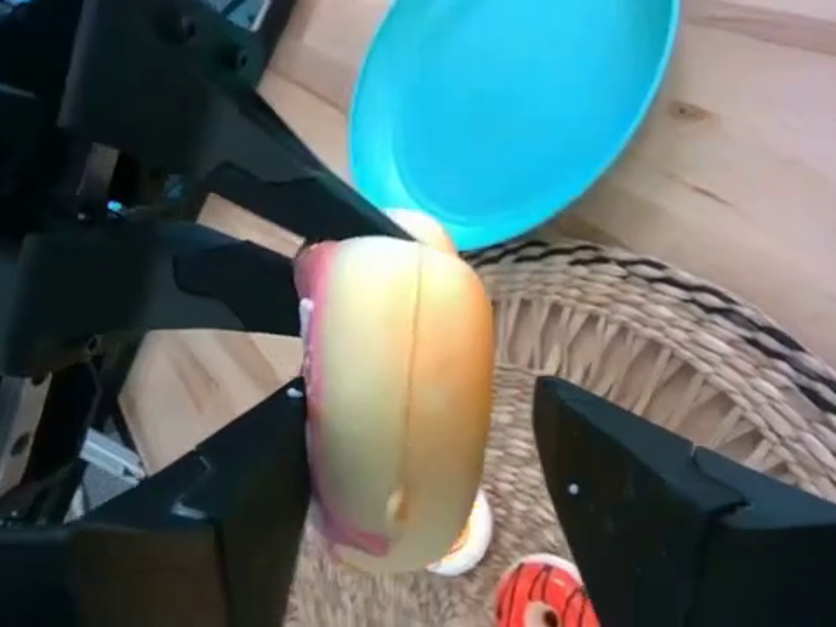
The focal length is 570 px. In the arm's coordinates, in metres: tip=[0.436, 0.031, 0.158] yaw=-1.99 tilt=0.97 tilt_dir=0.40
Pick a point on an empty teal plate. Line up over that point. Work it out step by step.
Empty teal plate: at (507, 105)
Where the gripper would land: (438, 406)
Error right in the image ≈ -0.080 m (as if seen from straight overhead; perspective puts the point's pixel right of the landing spot)
Error up in the image ≈ 0.175 m
Image right, in the arm's axes = (cos(yaw), sin(yaw)) = (cos(-1.99), sin(-1.99)) = (-0.407, -0.913)
Image up, in the arm's axes = (-sin(yaw), cos(yaw)) = (0.913, -0.407)
Move = error right * image right + error up * image up = -0.080 * (-0.407, -0.913) + 0.175 * (0.913, -0.407) = (0.192, 0.002) m
New position = tip + move = (0.436, 0.031) + (0.192, 0.002) = (0.628, 0.033) m
Distance to move = sqrt(0.192^2 + 0.002^2) = 0.192 m
Lined up already (within 0.02 m)? 0.192 >= 0.02, so no
